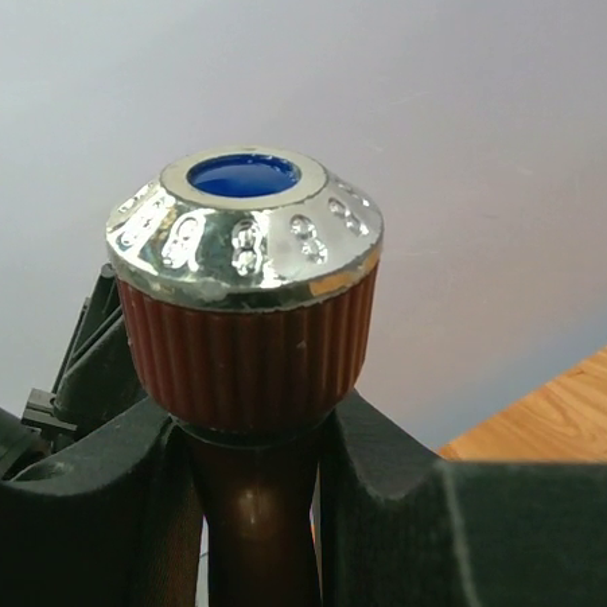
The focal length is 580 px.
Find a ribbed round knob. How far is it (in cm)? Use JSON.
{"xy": [244, 238], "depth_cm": 7.2}
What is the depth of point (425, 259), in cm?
64.5
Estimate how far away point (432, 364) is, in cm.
66.6
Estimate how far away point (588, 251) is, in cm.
67.3
